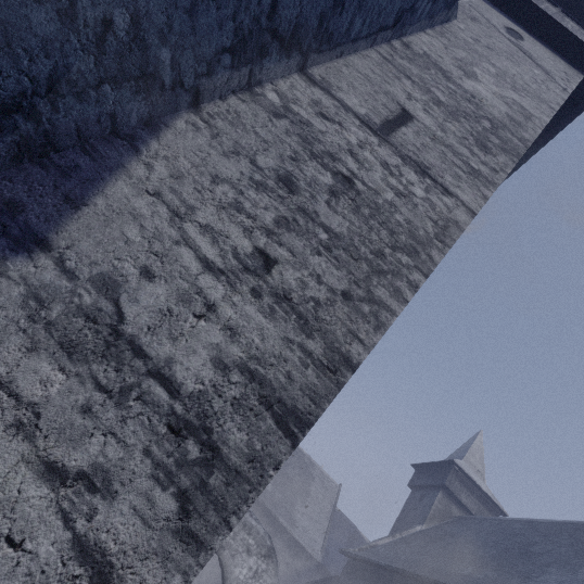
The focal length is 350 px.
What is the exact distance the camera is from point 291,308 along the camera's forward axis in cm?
239

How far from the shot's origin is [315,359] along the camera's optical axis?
2.26 m

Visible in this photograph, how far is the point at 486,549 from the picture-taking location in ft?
47.0

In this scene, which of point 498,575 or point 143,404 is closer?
point 143,404

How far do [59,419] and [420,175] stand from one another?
3.67 m

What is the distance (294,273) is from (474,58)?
5956mm

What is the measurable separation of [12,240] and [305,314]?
1.81 meters

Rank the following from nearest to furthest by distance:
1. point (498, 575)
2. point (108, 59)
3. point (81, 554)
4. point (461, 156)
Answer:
point (81, 554) → point (108, 59) → point (461, 156) → point (498, 575)

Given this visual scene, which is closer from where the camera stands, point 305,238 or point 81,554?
point 81,554

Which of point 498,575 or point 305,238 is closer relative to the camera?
point 305,238

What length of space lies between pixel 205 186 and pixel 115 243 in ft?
2.70

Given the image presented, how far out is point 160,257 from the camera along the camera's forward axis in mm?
2279

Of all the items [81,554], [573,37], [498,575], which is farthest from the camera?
[498,575]

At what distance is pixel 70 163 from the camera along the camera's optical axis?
2.42m

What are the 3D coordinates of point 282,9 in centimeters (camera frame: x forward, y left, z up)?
(307, 8, 250)

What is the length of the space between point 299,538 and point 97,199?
95.6 ft

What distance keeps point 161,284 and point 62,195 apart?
2.92ft

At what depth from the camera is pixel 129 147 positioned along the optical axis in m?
2.65

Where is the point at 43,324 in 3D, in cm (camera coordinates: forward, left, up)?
(189, 133, -17)

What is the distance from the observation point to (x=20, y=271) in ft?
6.49

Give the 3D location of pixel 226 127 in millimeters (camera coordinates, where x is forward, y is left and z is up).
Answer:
(3086, 577, 1456)

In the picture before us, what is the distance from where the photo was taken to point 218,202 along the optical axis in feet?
8.69

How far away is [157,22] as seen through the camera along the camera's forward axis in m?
2.31
